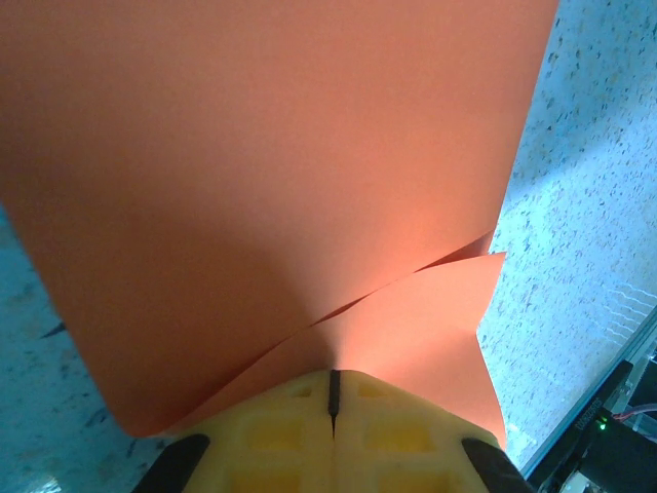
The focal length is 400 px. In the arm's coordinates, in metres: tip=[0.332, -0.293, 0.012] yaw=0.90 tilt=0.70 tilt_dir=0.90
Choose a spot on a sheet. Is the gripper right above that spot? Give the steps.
Sheet: pixel (257, 154)
Going straight down, the gripper lands at: (327, 387)
Offset right in the picture: about -0.014 m
Offset up in the picture: about 0.058 m
Picture right, in the arm's axes = (cos(yaw), sin(yaw)) = (cos(0.90), sin(0.90)) = (0.622, 0.783)
Picture up, in the arm's axes = (-sin(yaw), cos(yaw)) = (-0.783, 0.622)
Move = offset right * picture right + offset up * picture up = -0.014 * (0.622, 0.783) + 0.058 * (-0.783, 0.622) = (-0.054, 0.025) m
New position = tip + move = (0.332, -0.293) + (-0.054, 0.025) = (0.278, -0.268) m
Distance to move = sqrt((-0.054)^2 + 0.025^2) = 0.060 m
Lined up (within 0.02 m)? 0.060 >= 0.02, so no
